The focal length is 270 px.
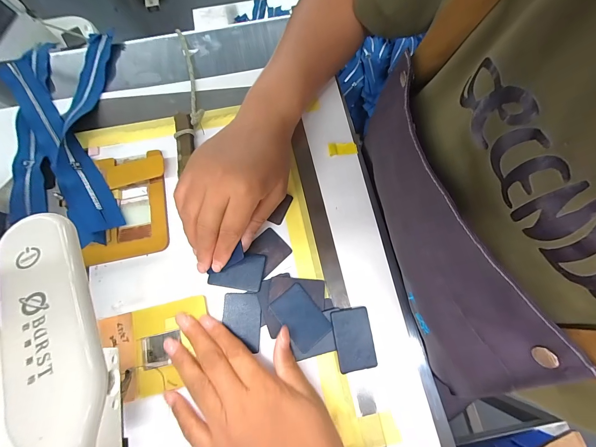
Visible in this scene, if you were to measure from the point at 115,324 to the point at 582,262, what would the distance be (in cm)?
33.5

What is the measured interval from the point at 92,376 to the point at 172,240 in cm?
19.2

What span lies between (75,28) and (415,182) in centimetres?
70.8

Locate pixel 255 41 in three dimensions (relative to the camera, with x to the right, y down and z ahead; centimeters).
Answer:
(-5.6, -23.8, 35.7)

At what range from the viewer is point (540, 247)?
0.527 feet

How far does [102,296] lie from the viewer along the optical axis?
25.9 centimetres

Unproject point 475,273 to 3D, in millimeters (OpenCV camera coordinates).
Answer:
(112, 32, 172)

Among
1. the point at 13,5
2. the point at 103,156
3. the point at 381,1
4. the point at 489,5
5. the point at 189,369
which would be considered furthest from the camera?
the point at 13,5

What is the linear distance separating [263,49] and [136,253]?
11.85 inches

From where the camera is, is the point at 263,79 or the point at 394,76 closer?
the point at 394,76

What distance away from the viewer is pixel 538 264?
0.530 ft

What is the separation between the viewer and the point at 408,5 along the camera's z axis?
24.8cm

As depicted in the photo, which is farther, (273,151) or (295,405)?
(273,151)

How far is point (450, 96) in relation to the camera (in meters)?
0.19

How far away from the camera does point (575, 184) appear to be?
14.2cm

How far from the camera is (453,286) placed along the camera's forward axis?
0.19 metres

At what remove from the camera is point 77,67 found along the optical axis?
358 mm

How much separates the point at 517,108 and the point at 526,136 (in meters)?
0.02

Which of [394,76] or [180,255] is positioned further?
[180,255]

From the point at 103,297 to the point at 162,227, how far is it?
83 mm

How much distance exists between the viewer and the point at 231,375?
21.0cm

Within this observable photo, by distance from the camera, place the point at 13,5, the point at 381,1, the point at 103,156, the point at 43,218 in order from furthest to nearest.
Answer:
the point at 13,5
the point at 103,156
the point at 381,1
the point at 43,218

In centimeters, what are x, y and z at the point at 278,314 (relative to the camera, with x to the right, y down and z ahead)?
(-1.8, 8.3, 24.9)
